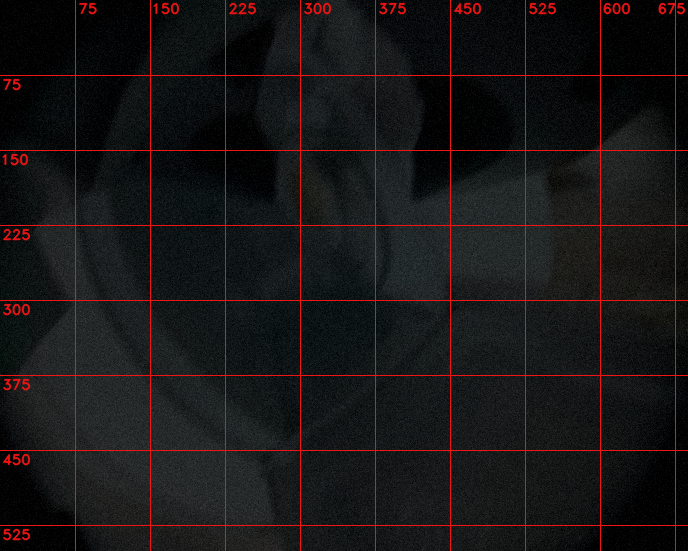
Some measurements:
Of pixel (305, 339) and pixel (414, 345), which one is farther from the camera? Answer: Pixel (305, 339).
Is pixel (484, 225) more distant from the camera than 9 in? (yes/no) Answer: No.
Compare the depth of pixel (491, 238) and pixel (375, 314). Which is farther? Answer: Pixel (375, 314).
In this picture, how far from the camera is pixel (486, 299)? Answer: Around 5.3 in.
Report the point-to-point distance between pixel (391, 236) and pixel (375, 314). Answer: Around 4.2 in.
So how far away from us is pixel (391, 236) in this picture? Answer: Around 5.5 in.
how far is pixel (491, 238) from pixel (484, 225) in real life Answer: Around 0.5 in.
